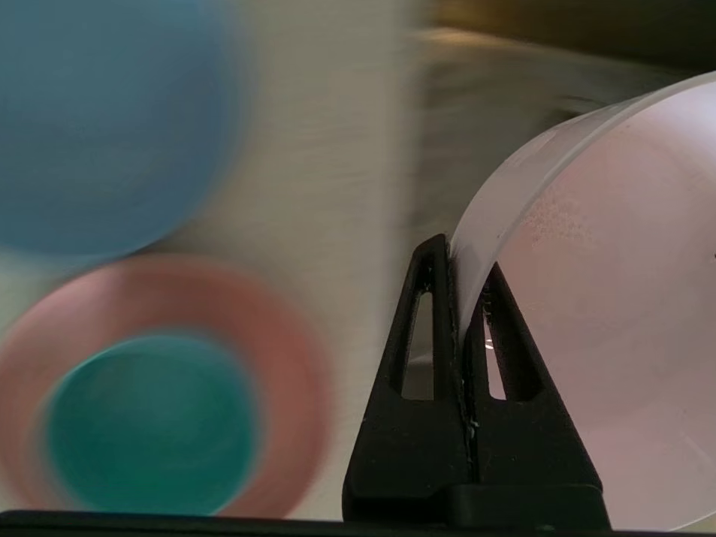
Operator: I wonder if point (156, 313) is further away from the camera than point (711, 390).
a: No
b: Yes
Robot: b
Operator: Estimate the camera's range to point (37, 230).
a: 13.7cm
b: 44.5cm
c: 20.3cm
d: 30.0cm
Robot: d
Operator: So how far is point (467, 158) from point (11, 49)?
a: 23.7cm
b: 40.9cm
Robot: b
